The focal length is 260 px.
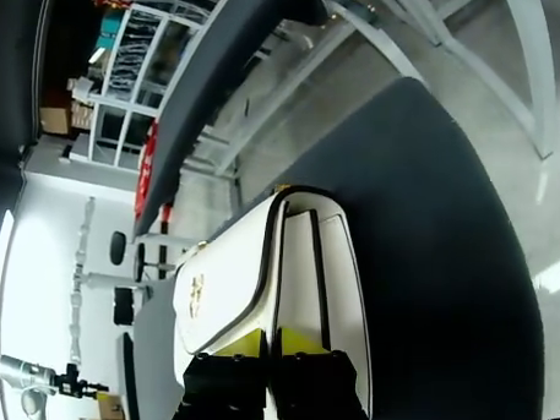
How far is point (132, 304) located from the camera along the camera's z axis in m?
1.763

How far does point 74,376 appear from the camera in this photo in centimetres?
50.6

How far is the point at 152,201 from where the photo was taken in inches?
42.47

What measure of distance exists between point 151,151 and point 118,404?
2.676m

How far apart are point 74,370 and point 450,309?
98.7 centimetres

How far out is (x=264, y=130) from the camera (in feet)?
6.582

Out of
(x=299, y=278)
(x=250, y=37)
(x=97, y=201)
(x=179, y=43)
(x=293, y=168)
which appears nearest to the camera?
(x=299, y=278)

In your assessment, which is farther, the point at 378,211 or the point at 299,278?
the point at 378,211

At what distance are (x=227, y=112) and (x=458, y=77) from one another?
239.6 cm

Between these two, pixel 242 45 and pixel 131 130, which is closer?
pixel 242 45

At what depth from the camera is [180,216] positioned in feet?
10.949

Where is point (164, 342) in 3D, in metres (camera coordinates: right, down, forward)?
(-0.245, 0.279, 0.463)

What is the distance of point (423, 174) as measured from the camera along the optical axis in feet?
0.430

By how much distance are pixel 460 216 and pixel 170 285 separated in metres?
0.510

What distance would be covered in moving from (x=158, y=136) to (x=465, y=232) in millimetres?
1423

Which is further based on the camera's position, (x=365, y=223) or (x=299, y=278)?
(x=365, y=223)

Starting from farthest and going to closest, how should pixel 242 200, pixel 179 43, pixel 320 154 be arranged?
pixel 179 43 → pixel 242 200 → pixel 320 154

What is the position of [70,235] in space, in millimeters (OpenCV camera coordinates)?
(-2795, 282, 2635)

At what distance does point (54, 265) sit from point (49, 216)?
0.714 m

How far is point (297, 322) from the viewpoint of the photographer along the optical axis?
0.379ft

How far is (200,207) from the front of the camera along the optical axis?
8.991 feet

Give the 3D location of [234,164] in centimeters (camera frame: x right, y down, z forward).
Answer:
(-40.2, -40.9, 228.4)

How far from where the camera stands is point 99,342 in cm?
233.4
